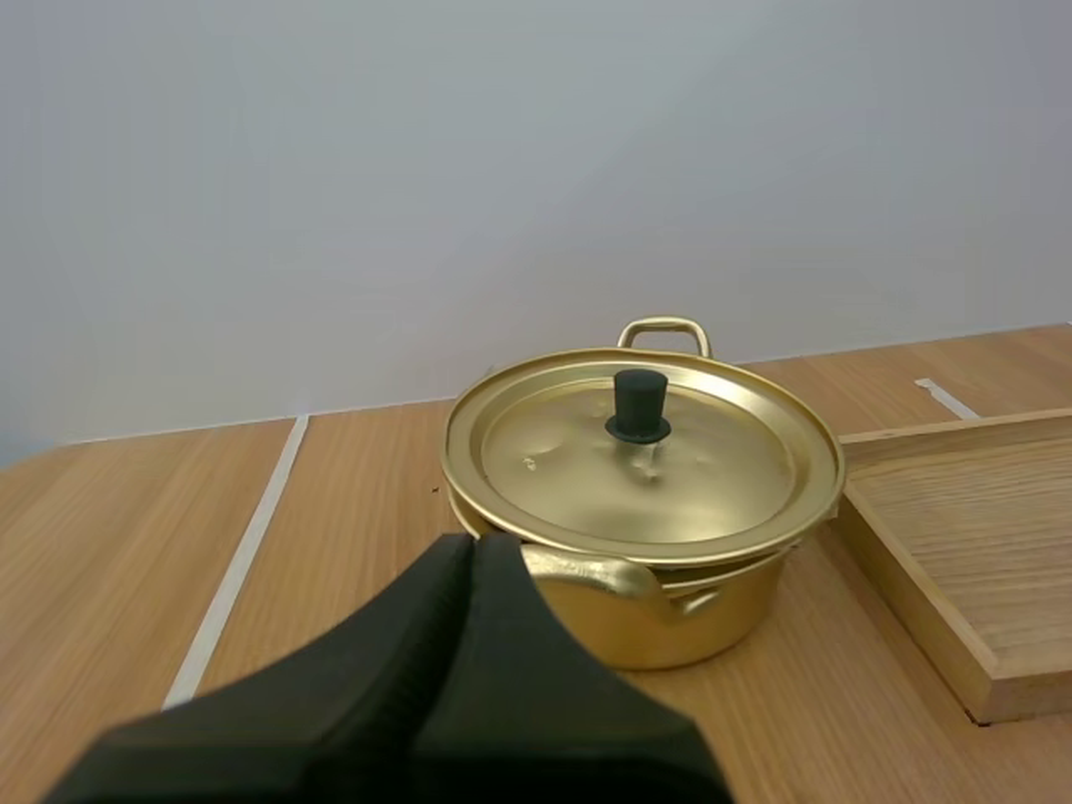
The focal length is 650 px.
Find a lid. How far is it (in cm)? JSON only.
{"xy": [672, 459], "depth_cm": 26.6}
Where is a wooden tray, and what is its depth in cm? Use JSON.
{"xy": [955, 520], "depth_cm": 31.8}
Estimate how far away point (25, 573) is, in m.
0.36
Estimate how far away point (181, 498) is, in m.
0.41
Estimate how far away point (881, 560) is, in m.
0.29
